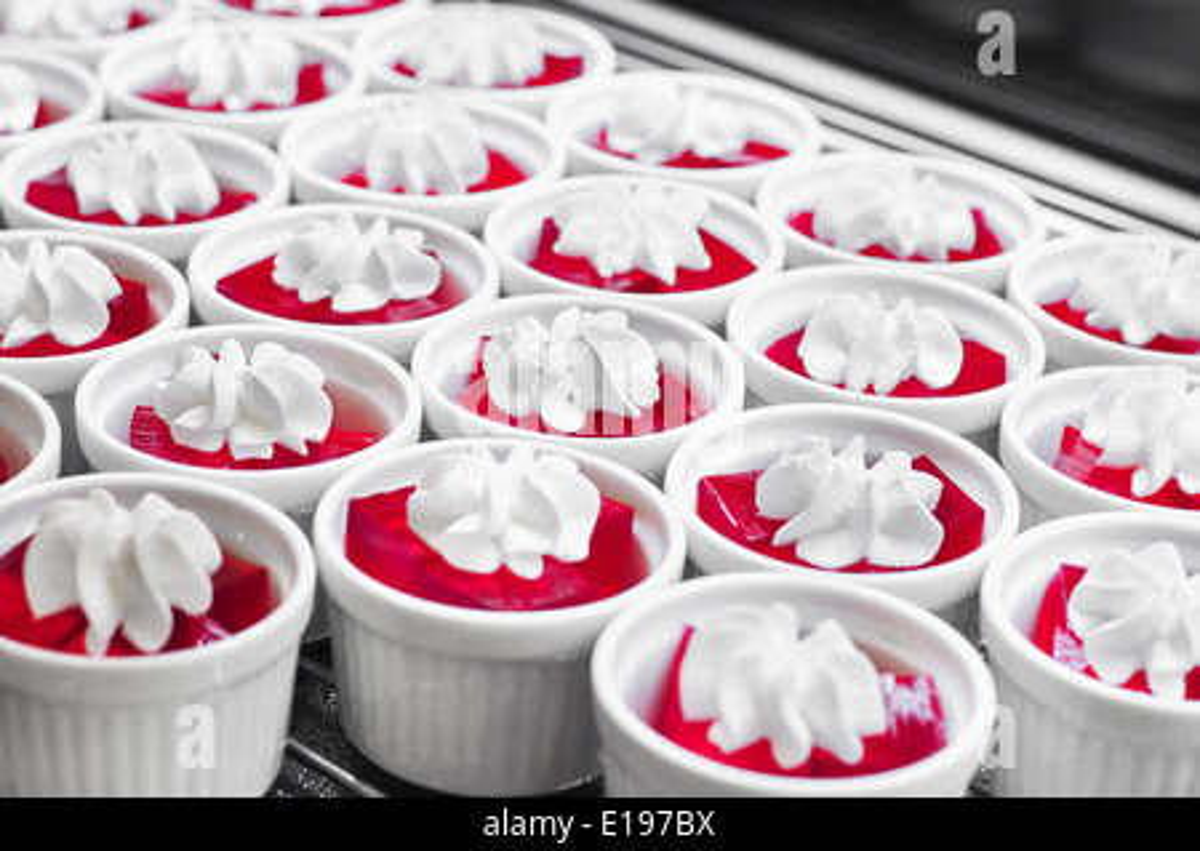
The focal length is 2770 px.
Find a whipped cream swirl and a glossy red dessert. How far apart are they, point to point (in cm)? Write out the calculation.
Whipped cream swirl: at (780, 686), depth ~ 61.4 cm
Glossy red dessert: at (500, 588), depth ~ 65.6 cm
Offset across the image ~ 6.7 cm
Depth offset = 65.6 - 61.4 = 4.2 cm
Total distance = sqrt(offset across the image**2 + depth offset**2) = sqrt(6.7**2 + 4.2**2) = 7.9 cm
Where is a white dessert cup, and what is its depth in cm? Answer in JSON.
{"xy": [812, 601], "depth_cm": 65.2}
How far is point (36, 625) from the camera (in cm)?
63.1
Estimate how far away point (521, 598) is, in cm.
65.2
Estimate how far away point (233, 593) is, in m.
0.647
